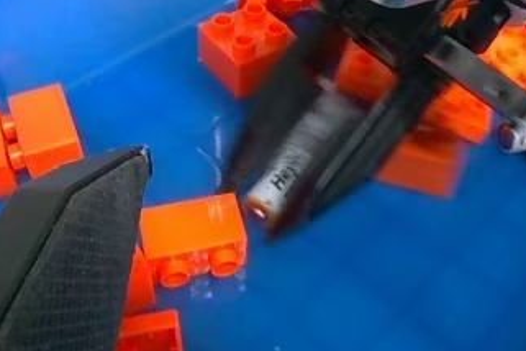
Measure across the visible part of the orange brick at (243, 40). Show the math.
True span ≈ 3.4 cm
Endpoints: (213, 71), (270, 14)
Span in pixels = √((270 − 213)² + (71 − 14)²) = 81 px
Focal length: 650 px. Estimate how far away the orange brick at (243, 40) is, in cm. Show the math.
Distance from the camera = focal length × true span / span in pixels = 650 × 3.4 / 81 = 27.3 cm
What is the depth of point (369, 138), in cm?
21.0
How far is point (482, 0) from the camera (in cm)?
18.9
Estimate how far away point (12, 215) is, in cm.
7.3
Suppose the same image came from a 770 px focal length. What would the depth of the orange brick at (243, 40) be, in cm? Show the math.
Distance from the camera = focal length × true span / span in pixels = 770 × 3.4 / 81 = 32.3 cm
